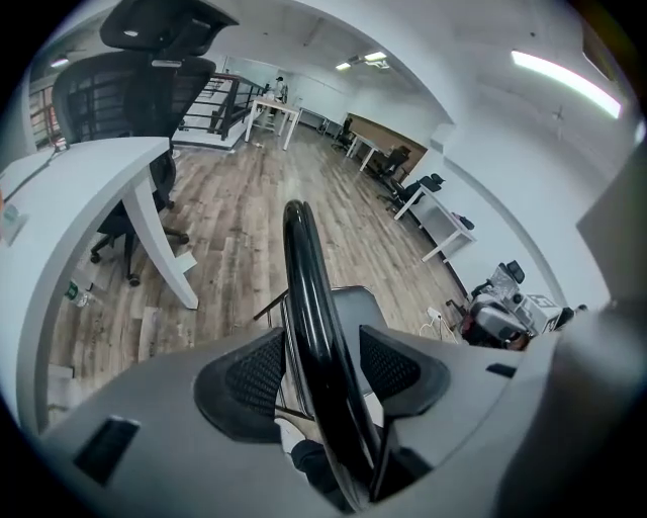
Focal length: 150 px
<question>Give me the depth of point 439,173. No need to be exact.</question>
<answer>~2.21 m.</answer>
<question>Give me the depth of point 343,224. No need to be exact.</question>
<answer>~1.57 m.</answer>
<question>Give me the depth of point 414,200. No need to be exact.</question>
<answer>~2.22 m.</answer>
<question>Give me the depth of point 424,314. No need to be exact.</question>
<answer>~1.30 m.</answer>
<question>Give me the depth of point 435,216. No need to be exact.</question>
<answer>~2.42 m.</answer>
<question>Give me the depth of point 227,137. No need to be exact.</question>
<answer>~1.69 m.</answer>
